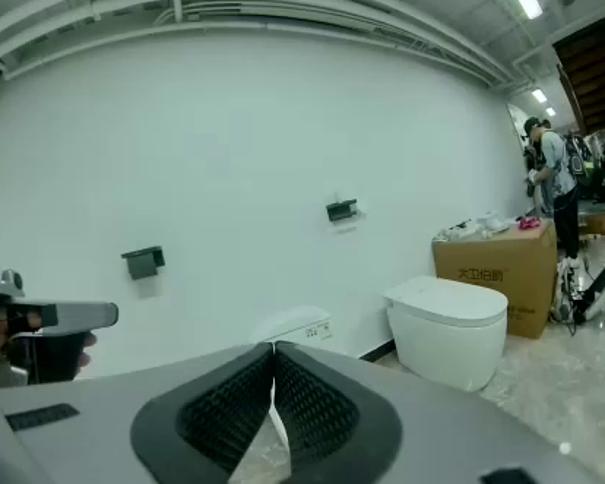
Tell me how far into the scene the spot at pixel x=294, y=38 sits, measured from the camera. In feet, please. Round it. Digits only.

4

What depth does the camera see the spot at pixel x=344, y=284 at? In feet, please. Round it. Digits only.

4

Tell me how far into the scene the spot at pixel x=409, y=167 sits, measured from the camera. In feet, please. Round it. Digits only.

5

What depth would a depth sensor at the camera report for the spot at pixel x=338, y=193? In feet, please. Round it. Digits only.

4

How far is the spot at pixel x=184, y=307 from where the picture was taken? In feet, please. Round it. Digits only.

3

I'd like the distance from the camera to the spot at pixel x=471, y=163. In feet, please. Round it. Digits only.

7

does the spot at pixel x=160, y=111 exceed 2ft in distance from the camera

Yes

